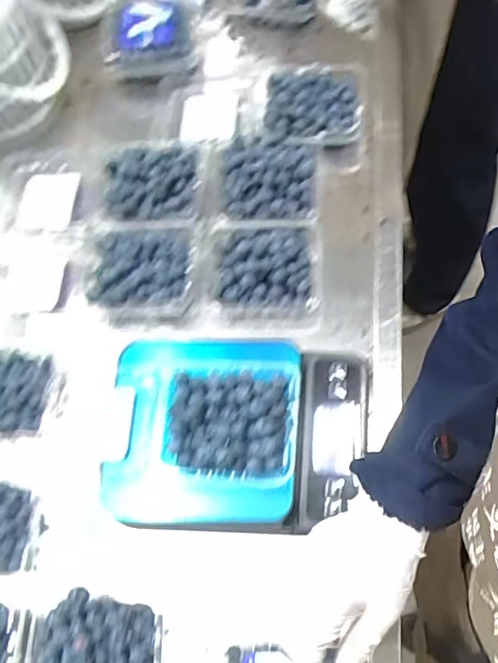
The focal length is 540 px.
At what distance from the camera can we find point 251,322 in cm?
63.0

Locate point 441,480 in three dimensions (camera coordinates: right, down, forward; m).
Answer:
(0.125, 0.096, 0.328)

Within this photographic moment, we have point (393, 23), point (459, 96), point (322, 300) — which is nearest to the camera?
point (322, 300)

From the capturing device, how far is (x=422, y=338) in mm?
1550

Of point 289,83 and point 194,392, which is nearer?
point 194,392

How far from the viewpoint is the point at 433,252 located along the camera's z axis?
1.314 metres

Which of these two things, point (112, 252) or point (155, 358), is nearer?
point (155, 358)

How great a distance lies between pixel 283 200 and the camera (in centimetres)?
67.5

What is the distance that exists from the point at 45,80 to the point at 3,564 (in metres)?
0.581

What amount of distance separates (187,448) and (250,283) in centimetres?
20.5

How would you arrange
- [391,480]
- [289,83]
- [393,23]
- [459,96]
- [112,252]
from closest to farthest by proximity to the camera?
[391,480] → [112,252] → [289,83] → [393,23] → [459,96]

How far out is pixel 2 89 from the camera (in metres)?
0.787

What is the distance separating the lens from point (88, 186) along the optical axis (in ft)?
2.521

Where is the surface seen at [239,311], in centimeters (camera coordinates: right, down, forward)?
(-0.7, -1.3, 62.2)

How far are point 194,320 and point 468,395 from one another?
14.26 inches

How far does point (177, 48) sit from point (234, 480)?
586 mm

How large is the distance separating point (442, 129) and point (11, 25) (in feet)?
2.138

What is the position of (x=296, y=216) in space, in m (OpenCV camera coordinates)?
(0.060, -0.118, 0.669)

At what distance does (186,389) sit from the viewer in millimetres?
514

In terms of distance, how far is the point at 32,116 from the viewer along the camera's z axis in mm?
822

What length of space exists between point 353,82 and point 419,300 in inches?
32.47

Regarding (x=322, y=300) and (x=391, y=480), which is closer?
(x=391, y=480)

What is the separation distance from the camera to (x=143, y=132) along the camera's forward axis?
2.983 feet
